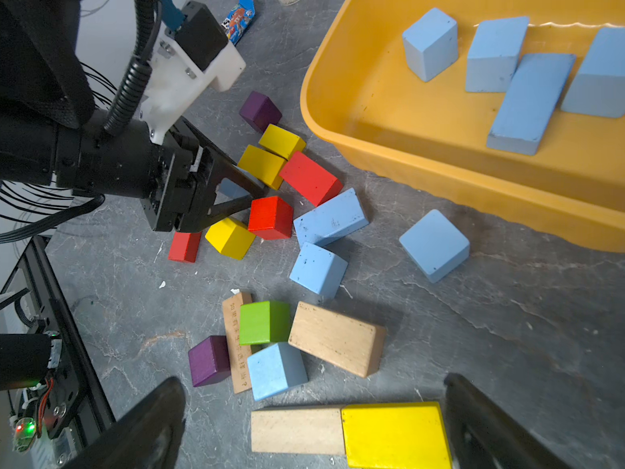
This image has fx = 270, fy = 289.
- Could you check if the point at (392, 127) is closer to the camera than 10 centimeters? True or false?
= false
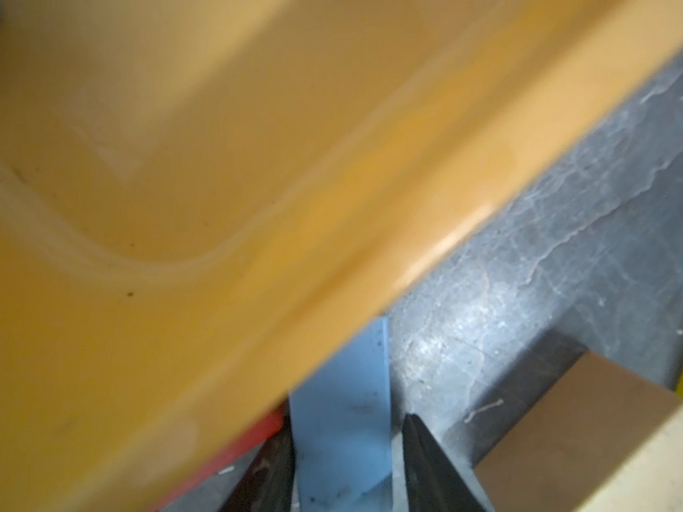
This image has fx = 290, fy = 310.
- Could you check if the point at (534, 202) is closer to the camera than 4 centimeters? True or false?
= false
